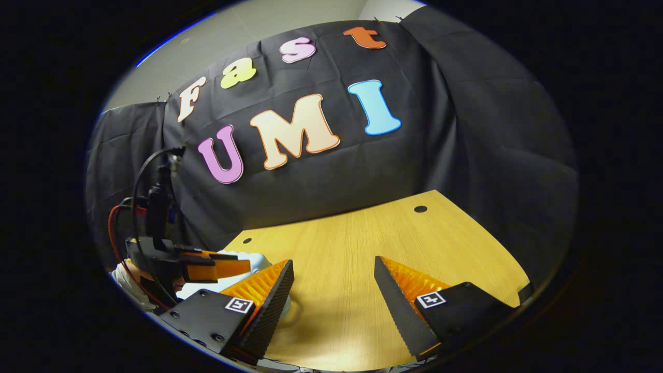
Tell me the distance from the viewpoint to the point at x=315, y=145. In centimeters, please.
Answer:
Approximately 74.2 cm.
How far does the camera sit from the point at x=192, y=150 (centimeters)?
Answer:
Approximately 70.5 cm.
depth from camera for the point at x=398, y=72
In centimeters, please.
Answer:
Approximately 60.8 cm.
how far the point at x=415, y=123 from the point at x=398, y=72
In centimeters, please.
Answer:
Approximately 34.4 cm.
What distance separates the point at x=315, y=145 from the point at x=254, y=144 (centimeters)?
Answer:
Approximately 30.4 cm.
